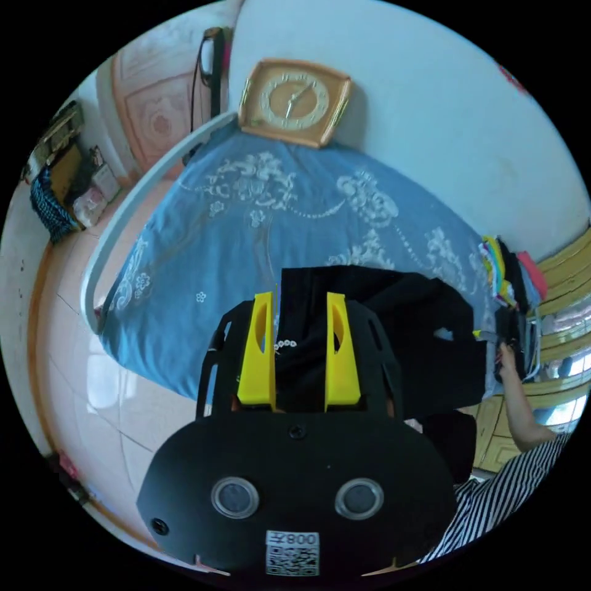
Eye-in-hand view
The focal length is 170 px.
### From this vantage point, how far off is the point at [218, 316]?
34.9 cm

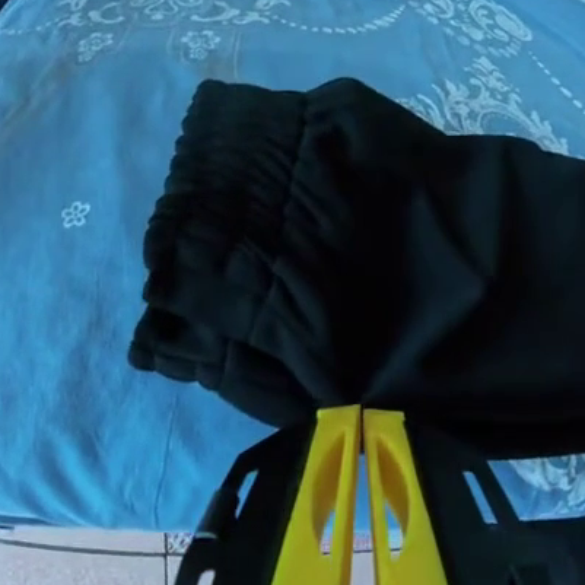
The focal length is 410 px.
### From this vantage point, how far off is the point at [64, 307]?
28.9 cm

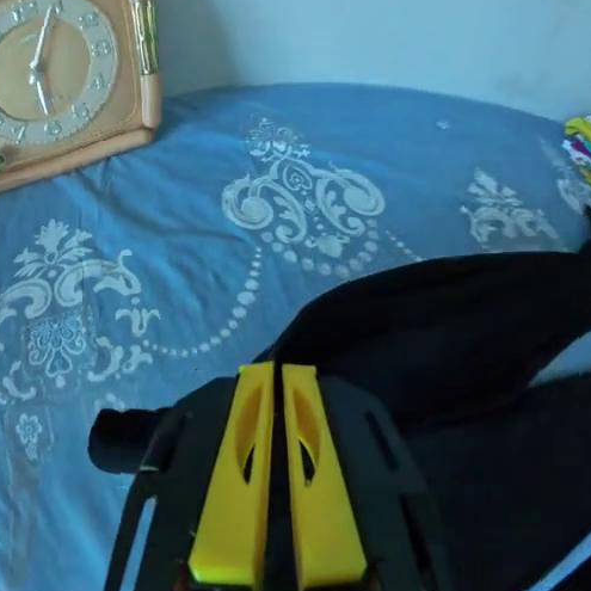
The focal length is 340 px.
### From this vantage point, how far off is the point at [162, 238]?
48.7 cm

